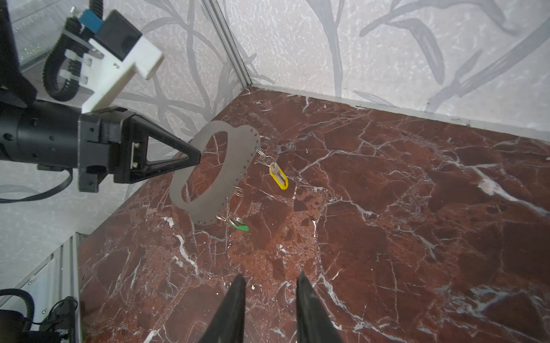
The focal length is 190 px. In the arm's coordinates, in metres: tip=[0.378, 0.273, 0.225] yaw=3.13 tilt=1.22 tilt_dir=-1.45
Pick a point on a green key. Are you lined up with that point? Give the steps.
Green key: at (239, 224)
Going straight down, the gripper lands at: (327, 327)
Gap right in the picture ≈ -0.137 m
Gap up in the picture ≈ 0.158 m
Picture right, in the arm's axes = (cos(yaw), sin(yaw)) = (cos(3.13), sin(3.13)) = (-1.000, 0.012)
Picture up, in the arm's axes = (-sin(yaw), cos(yaw)) = (-0.012, -1.000)
Move = gap right · picture right + gap up · picture up = -0.137 · (-1.000, 0.012) + 0.158 · (-0.012, -1.000) = (0.135, -0.160) m
Target = tip + move = (0.378, 0.273) + (0.135, -0.160) = (0.513, 0.113) m
Distance to move = √(0.135² + (-0.160)²) = 0.209 m
Lined up (within 0.02 m)? 0.209 ≥ 0.02, so no
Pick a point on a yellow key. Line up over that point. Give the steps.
Yellow key: at (279, 177)
Going straight down, the gripper lands at: (327, 327)
Gap right in the picture ≈ -0.041 m
Gap up in the picture ≈ 0.221 m
Picture right, in the arm's axes = (cos(yaw), sin(yaw)) = (cos(3.13), sin(3.13)) = (-1.000, 0.012)
Picture up, in the arm's axes = (-sin(yaw), cos(yaw)) = (-0.012, -1.000)
Move = gap right · picture right + gap up · picture up = -0.041 · (-1.000, 0.012) + 0.221 · (-0.012, -1.000) = (0.038, -0.221) m
Target = tip + move = (0.378, 0.273) + (0.038, -0.221) = (0.416, 0.052) m
Distance to move = √(0.038² + (-0.221)²) = 0.224 m
Lined up already (within 0.02 m)? 0.224 ≥ 0.02, so no
